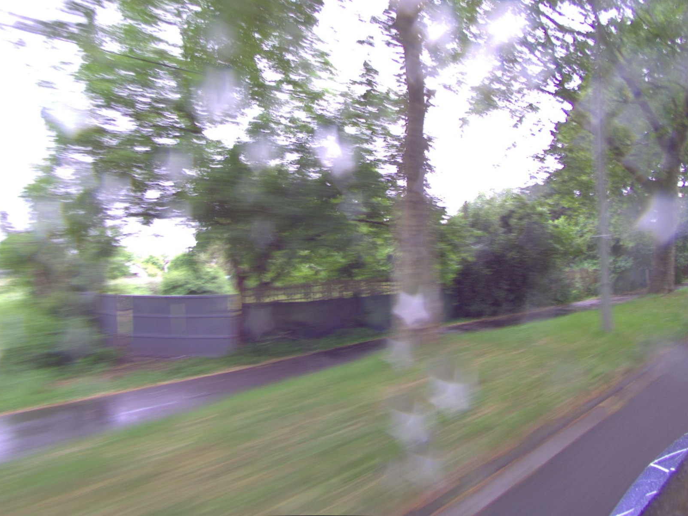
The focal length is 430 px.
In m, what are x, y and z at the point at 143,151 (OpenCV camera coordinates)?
(-6.13, -3.14, 12.69)

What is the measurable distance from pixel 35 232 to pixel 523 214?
17884 mm

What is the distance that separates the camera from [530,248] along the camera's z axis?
17365 millimetres

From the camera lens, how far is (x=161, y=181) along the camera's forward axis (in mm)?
14992

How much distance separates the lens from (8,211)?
553 inches

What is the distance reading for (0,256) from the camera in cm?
1076

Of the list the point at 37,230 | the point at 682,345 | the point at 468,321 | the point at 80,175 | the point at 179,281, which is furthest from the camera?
the point at 179,281

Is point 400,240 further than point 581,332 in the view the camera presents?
No

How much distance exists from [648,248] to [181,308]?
3732cm

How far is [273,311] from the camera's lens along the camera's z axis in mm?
12934

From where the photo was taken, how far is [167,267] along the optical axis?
72109 mm

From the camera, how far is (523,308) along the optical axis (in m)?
20.4

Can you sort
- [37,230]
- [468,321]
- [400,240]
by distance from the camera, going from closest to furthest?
[400,240] < [37,230] < [468,321]

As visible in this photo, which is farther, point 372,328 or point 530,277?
point 530,277

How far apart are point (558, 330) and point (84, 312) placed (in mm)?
14285

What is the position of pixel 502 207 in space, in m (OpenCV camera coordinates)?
(8.18, -2.54, 22.57)

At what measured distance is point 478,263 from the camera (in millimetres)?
19134

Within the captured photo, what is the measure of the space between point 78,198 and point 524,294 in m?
17.9

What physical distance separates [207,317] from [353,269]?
22.4 feet

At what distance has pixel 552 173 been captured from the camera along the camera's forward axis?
17.5m

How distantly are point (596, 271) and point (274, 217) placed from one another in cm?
2639

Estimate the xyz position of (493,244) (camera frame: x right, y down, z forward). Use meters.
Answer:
(6.25, -0.56, 18.26)

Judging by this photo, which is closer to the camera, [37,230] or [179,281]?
[37,230]
